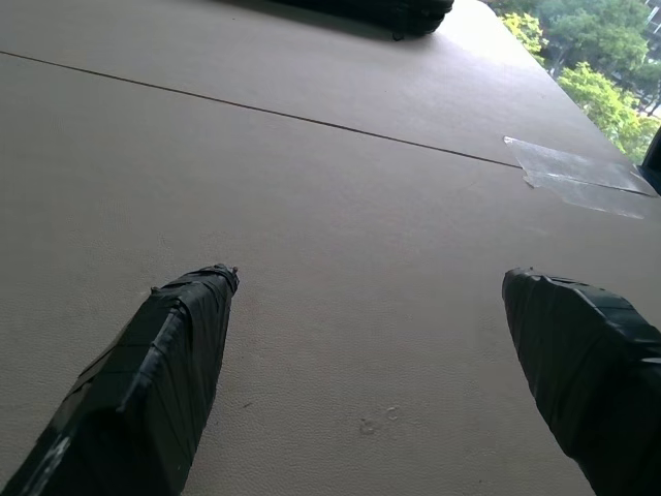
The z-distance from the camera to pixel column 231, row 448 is 0.104 m.
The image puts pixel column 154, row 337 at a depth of 0.064 m.
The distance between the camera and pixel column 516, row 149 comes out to 0.285 m.
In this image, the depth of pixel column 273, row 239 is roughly 0.160 m.
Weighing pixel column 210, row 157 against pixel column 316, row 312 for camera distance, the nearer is pixel column 316, row 312.
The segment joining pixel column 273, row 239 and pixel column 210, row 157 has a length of 0.055 m.
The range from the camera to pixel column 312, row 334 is 0.135 m.
